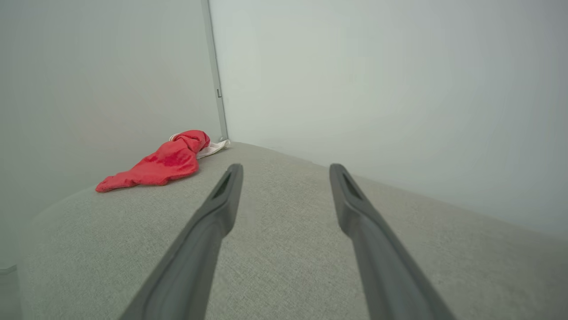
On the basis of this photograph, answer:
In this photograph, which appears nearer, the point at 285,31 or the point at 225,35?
the point at 285,31

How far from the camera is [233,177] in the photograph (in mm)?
98

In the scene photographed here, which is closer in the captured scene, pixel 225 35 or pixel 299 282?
pixel 299 282

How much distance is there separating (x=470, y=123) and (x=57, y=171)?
1103 millimetres

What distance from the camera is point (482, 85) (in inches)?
16.73

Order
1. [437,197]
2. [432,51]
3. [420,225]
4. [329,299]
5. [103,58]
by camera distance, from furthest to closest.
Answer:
[103,58] > [437,197] > [432,51] > [420,225] > [329,299]

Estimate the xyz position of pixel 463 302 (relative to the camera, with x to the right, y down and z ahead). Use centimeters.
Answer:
(18.0, 14.5, 20.8)

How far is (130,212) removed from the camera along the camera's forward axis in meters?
0.357

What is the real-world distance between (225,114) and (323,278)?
0.905 metres

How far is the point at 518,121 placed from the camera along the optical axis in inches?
15.91

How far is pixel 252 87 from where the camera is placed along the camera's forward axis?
84.7 cm

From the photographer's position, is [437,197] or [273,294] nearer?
[273,294]

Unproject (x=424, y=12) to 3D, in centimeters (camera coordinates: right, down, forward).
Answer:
(30.1, -31.0, 44.8)

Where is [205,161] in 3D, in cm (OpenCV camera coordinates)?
(-19.1, 0.8, 53.0)

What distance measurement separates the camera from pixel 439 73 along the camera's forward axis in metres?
0.464

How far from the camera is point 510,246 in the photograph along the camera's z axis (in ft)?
0.905

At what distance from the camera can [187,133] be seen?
554mm

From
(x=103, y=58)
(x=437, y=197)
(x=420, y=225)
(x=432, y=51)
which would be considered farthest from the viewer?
(x=103, y=58)

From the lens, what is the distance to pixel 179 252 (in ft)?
0.215

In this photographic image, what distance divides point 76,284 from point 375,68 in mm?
682

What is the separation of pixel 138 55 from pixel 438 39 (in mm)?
866

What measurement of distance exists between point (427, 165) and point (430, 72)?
0.220 metres

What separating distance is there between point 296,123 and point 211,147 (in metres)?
0.307
